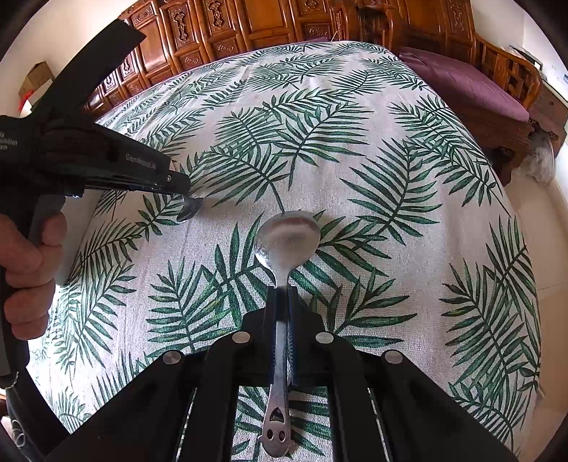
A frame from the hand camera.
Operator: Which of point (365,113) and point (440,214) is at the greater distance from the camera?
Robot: Point (365,113)
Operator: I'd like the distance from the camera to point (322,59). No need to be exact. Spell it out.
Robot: Thirty-three centimetres
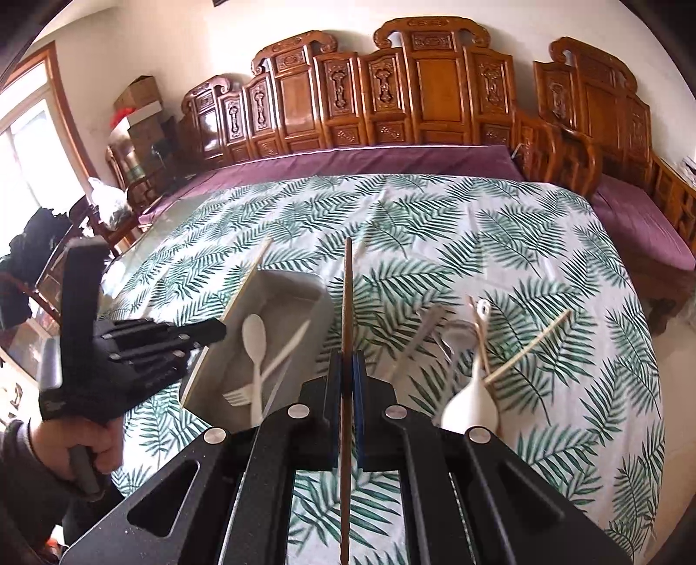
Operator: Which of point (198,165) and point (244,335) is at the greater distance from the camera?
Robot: Point (198,165)
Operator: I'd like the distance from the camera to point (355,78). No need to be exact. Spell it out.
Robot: Ninety-five centimetres
